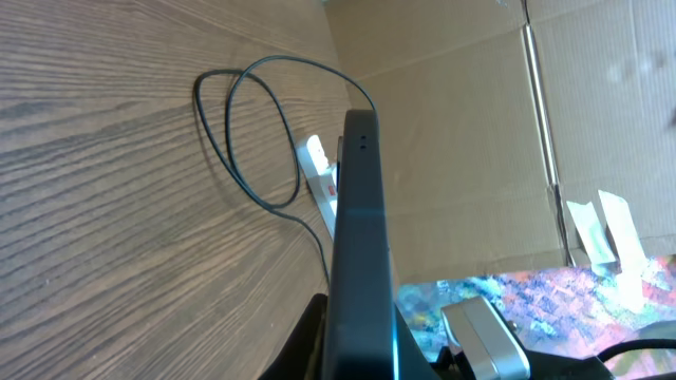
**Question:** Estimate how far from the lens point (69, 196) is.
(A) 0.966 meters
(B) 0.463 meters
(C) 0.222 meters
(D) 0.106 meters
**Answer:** C

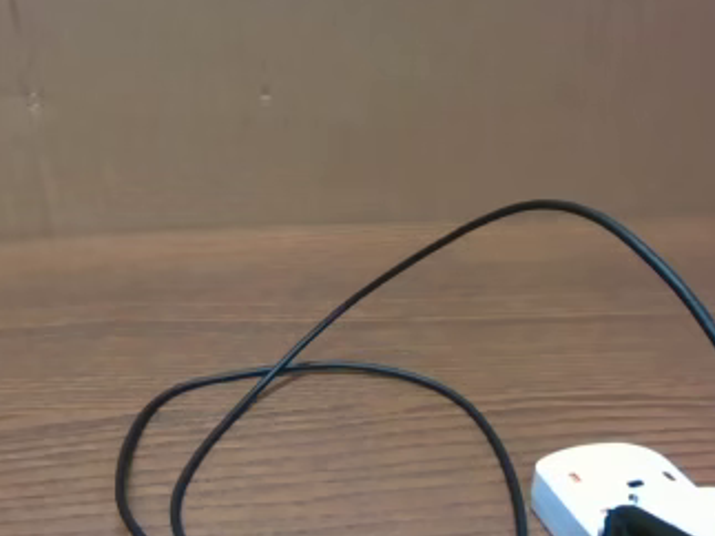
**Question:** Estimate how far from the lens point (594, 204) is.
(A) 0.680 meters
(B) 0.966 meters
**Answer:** A

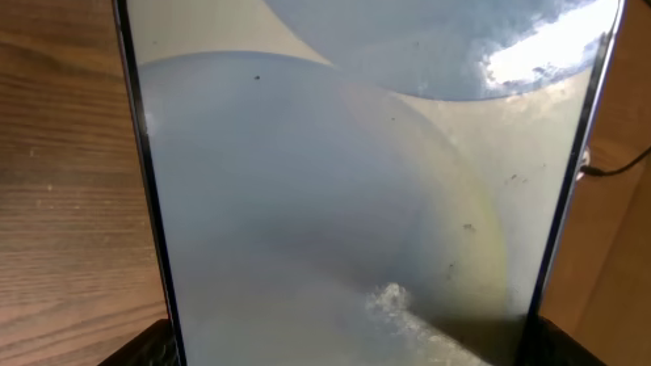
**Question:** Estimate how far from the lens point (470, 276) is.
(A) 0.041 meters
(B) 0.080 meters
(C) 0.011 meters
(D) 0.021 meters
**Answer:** B

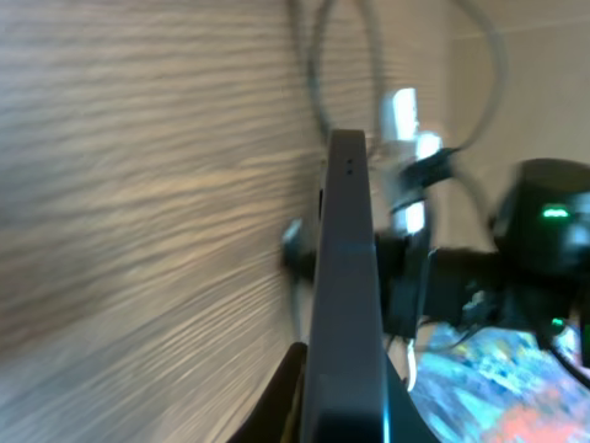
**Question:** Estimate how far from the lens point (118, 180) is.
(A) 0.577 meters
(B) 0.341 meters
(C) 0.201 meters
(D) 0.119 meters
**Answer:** C

